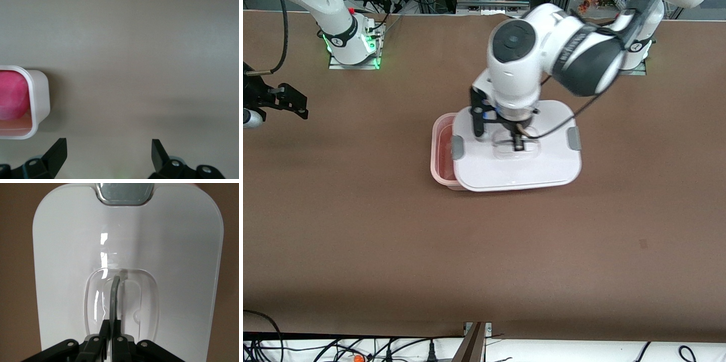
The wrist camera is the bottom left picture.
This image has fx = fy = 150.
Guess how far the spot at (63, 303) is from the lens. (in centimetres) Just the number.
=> 21.6
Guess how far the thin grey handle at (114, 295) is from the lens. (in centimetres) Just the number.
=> 17.5
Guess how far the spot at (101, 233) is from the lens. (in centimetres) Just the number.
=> 19.2
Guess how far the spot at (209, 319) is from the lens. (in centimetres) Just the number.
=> 20.6
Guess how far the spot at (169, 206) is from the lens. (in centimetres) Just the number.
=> 18.1
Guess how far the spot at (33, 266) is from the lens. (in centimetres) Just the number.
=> 22.9
